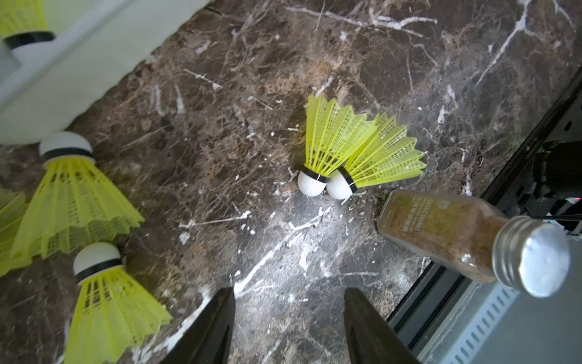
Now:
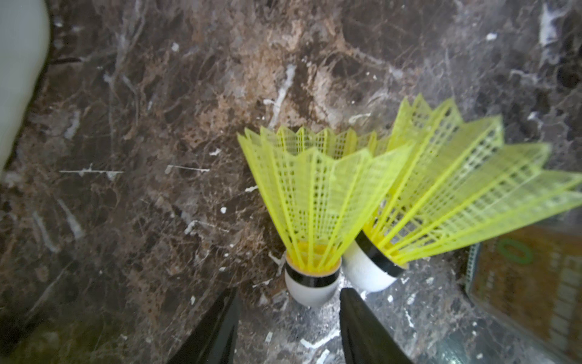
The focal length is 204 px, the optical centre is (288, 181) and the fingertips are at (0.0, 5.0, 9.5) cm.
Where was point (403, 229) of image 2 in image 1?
[363, 165]
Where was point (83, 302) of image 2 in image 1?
[166, 153]
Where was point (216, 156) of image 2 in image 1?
[278, 104]
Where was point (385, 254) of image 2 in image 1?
[352, 177]
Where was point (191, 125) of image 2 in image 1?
[271, 81]
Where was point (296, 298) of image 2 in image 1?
[301, 190]
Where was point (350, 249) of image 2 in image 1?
[335, 173]
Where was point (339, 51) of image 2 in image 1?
[355, 81]
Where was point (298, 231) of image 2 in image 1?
[324, 145]
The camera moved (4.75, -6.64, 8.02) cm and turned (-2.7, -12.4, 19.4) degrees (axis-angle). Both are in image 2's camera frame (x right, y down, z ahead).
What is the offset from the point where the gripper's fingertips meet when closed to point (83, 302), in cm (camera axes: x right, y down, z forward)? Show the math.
Match in image 1: (166, 153)
Lens distortion: small
Without the rotation = (166, 153) rotated by (2.7, 12.4, -19.4) degrees = (215, 178)
Disparity in x = 215 - 83 = 132 px
Pixels from centre = 215 - 288 = -73 px
Depth = (focal length * move right - pixels from centre * move ahead) / disparity = (204 * 4.75 - (-73) * 8.02) / 132 = (969 - (-585.46)) / 132 = 1554.46 / 132 = 11.8 cm
Right of the camera ≈ -11.9 cm
Down from the camera ≈ 6.6 cm
From the fingertips = (right, down, depth) - fingertips = (-11.9, 6.6, 11.8) - (0.0, 5.0, 9.5) = (-11.9, 1.6, 2.3) cm
Between the fingers? no
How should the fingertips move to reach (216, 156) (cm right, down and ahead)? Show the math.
Match in image 1: (278, 104)
Lens distortion: small
Without the rotation = (278, 104) rotated by (2.7, 12.4, -19.4) degrees = (295, 93)
Disparity in x = 295 - 216 = 79 px
Pixels from centre = 295 - 288 = 7 px
Depth = (focal length * move right - pixels from centre * move ahead) / disparity = (204 * 4.75 - 7 * 8.02) / 79 = (969 - 56.14) / 79 = 912.86 / 79 = 11.6 cm
Right of the camera = (x - centre x) * depth / focal length = (216 - 288) * 11.6 / 204 = -4.1 cm
Down from the camera = (y - centre y) * depth / focal length = (156 - 181) * 11.6 / 204 = -1.4 cm
From the fingertips = (right, down, depth) - fingertips = (-4.1, -1.4, 11.6) - (0.0, 5.0, 9.5) = (-4.1, -6.4, 2.1) cm
Between the fingers? no
